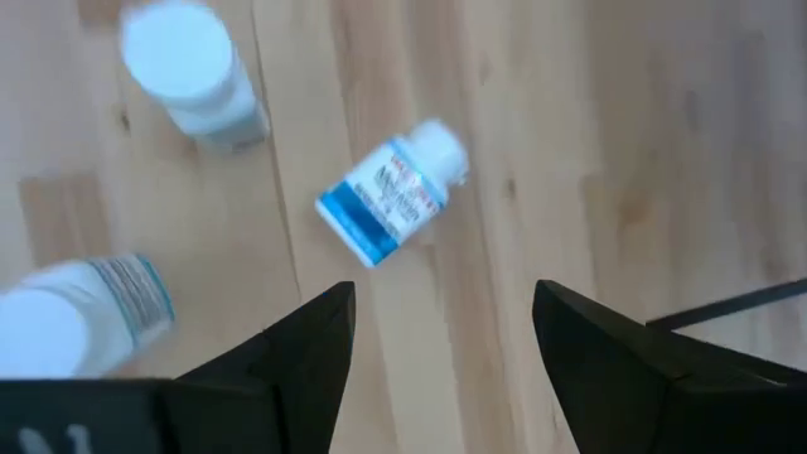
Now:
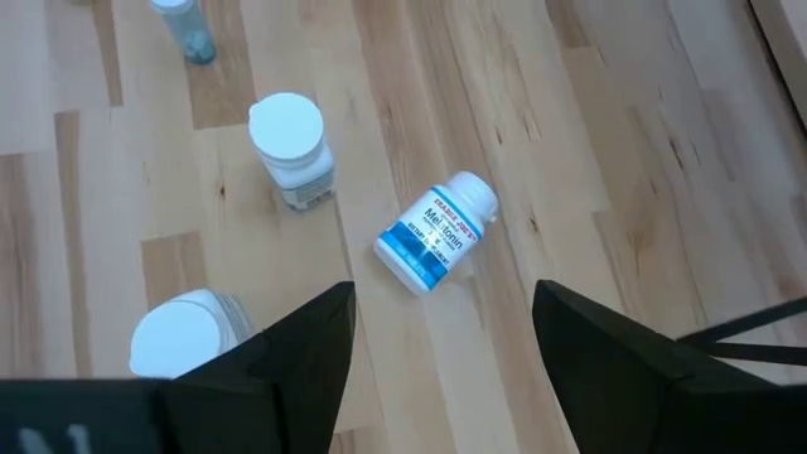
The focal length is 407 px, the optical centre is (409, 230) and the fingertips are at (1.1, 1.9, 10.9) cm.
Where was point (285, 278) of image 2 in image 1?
[208, 237]
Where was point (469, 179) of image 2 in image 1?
[436, 134]
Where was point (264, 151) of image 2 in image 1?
[149, 88]
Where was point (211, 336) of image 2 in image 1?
[74, 329]
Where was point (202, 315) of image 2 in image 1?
[60, 304]
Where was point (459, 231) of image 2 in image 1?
[416, 199]
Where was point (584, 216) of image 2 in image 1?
[572, 180]
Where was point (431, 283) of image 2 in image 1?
[378, 258]
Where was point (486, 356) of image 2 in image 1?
[437, 333]
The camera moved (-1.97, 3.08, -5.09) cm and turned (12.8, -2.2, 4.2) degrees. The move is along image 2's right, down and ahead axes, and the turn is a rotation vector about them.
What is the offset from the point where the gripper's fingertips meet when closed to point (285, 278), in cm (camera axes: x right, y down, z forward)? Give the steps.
In image 1: (208, 237)
Lens distortion: small
Corrected for the turn = (208, 237) rotated by (-12.8, 2.2, -4.2) degrees = (225, 343)
Disparity in y = 343 - 278 = 65 px
Pixels from centre = 343 - 230 = 113 px
Depth = (focal length * move down - pixels from centre * move ahead) / disparity = (407 * 3.08 - 113 * (-5.09)) / 65 = (1253.56 - (-575.17)) / 65 = 1828.73 / 65 = 28.1 cm
Right of the camera = (x - centre x) * depth / focal length = (285 - 409) * 28.1 / 407 = -8.6 cm
Down from the camera = (y - centre y) * depth / focal length = (278 - 230) * 28.1 / 407 = 3.3 cm
Offset = (right, down, depth) - fingertips = (-8.6, 3.3, 28.1) - (1.1, 1.9, 10.9) = (-9.7, 1.4, 17.2) cm
Between the fingers? no
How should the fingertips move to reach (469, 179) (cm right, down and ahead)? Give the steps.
In image 1: (436, 134)
Lens distortion: small
Corrected for the turn = (436, 134) rotated by (-12.8, 2.2, -4.2) degrees = (447, 224)
Disparity in y = 224 - 179 = 45 px
Pixels from centre = 224 - 230 = -6 px
Depth = (focal length * move down - pixels from centre * move ahead) / disparity = (407 * 3.08 - (-6) * (-5.09)) / 45 = (1253.56 - 30.54) / 45 = 1223.02 / 45 = 27.2 cm
Right of the camera = (x - centre x) * depth / focal length = (469 - 409) * 27.2 / 407 = 4.0 cm
Down from the camera = (y - centre y) * depth / focal length = (179 - 230) * 27.2 / 407 = -3.4 cm
Offset = (right, down, depth) - fingertips = (4.0, -3.4, 27.2) - (1.1, 1.9, 10.9) = (2.9, -5.3, 16.3) cm
Between the fingers? no
